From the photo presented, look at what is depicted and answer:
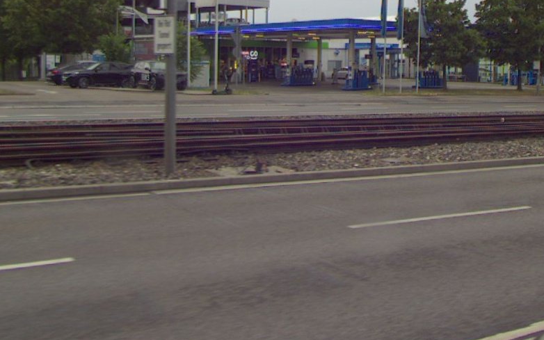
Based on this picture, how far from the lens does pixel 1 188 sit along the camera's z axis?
29.6ft

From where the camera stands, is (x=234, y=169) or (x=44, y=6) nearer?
(x=234, y=169)

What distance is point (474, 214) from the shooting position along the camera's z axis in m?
8.27

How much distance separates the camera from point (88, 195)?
922 centimetres

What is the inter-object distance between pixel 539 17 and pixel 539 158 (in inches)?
1686

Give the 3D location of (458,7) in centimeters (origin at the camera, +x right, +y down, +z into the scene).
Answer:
(1383, -1152, 4904)

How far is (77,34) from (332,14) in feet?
69.4

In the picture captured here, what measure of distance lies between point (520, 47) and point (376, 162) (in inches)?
1814

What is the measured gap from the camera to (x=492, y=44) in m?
55.2

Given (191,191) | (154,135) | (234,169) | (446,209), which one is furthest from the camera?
(154,135)

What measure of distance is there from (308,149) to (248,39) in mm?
66599

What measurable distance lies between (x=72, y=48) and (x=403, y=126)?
155 feet

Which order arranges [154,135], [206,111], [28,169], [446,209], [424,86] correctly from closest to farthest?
1. [446,209]
2. [28,169]
3. [154,135]
4. [206,111]
5. [424,86]

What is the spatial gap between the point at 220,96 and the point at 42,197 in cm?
2457

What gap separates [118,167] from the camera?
11.0 m

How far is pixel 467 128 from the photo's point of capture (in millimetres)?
18497

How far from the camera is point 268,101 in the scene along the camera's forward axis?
109ft

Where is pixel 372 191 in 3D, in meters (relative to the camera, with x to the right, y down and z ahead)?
(1.46, 0.29, 9.94)

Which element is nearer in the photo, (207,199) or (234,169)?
(207,199)

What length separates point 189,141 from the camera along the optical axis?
46.4ft

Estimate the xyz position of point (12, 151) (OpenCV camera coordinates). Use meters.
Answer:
(-4.12, -0.31, 11.28)

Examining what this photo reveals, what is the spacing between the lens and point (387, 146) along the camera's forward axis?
1448 cm

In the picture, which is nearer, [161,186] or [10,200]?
[10,200]
